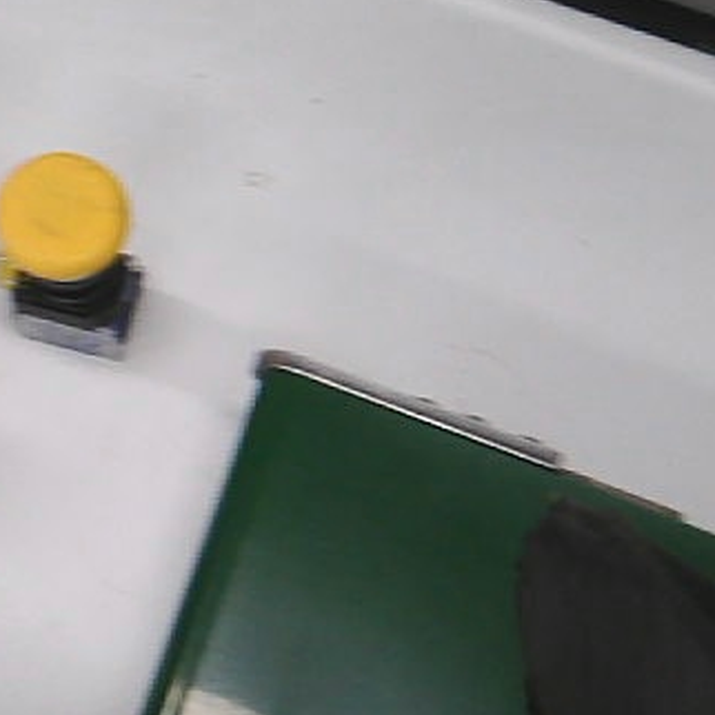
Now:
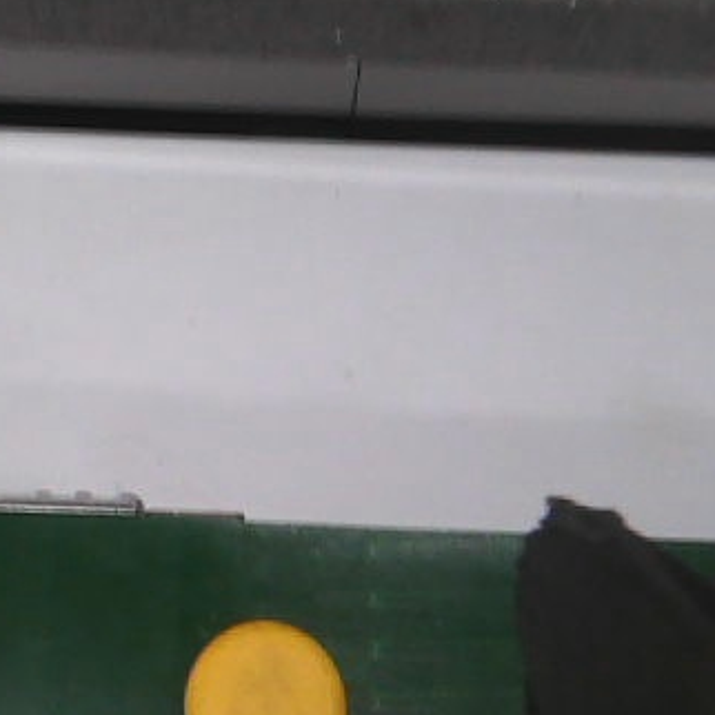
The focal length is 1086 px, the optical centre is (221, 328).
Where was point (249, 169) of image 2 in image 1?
[690, 81]
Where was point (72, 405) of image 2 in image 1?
[421, 294]
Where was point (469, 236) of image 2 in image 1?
out of view
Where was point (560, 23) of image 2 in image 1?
out of view
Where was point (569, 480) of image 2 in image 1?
out of view
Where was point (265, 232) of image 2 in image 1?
[693, 162]
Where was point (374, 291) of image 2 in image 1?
out of view
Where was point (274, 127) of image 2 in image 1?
out of view
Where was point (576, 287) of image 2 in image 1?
out of view
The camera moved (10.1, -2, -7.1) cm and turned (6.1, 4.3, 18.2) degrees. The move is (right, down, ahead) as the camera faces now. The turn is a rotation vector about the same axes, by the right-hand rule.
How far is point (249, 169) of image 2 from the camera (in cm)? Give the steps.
Match in image 1: (690, 81)
Lens distortion: small
Corrected for the turn = (690, 81) rotated by (-6.1, -4.3, -18.2) degrees = (511, 89)
Disparity in x = 511 - 249 = 262 px
Pixels from centre = 511 - 221 = 290 px
Depth = (focal length * move right - pixels from centre * move ahead) / disparity = (1086 * 10.1 - 290 * (-7.1)) / 262 = (10968.6 - (-2059)) / 262 = 13027.6 / 262 = 49.7 cm
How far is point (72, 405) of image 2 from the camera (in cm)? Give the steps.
Match in image 1: (421, 294)
Lens distortion: small
Corrected for the turn = (421, 294) rotated by (-6.1, -4.3, -18.2) degrees = (337, 360)
Disparity in x = 337 - 72 = 265 px
Pixels from centre = 337 - 221 = 116 px
Depth = (focal length * move right - pixels from centre * move ahead) / disparity = (1086 * 10.1 - 116 * (-7.1)) / 265 = (10968.6 - (-823.6)) / 265 = 11792.2 / 265 = 44.5 cm
